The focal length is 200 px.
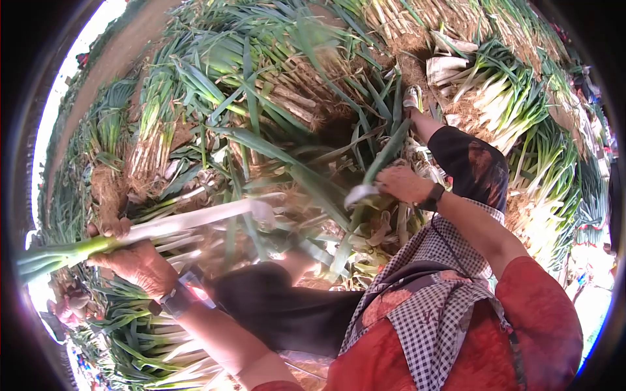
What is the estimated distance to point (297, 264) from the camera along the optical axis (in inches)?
24.68

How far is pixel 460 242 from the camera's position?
35.5cm

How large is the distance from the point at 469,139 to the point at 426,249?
301 mm

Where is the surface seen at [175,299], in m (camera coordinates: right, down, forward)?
(-0.201, 0.128, 0.203)

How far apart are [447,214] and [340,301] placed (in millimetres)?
283

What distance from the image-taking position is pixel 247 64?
571 millimetres

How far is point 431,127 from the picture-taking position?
54.3 centimetres

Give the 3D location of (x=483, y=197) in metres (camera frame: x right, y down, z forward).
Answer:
(0.365, -0.022, 0.337)

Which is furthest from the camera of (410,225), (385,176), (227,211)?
(410,225)

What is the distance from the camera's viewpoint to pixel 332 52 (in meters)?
0.645

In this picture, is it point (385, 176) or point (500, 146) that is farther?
point (500, 146)

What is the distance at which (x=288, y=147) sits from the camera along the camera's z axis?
62.7 centimetres

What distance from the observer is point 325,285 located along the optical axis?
728mm

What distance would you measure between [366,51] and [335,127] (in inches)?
20.14

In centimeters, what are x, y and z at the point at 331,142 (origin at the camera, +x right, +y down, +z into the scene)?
(3.8, -21.4, 63.2)

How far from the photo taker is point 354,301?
1.218ft

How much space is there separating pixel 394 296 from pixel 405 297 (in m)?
0.022

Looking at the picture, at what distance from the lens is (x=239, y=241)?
728mm

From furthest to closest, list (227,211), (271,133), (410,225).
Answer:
(271,133) > (410,225) > (227,211)

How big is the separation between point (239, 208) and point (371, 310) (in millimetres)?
299

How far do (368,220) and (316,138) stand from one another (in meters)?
0.316

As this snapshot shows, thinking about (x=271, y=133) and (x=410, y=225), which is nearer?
(x=410, y=225)
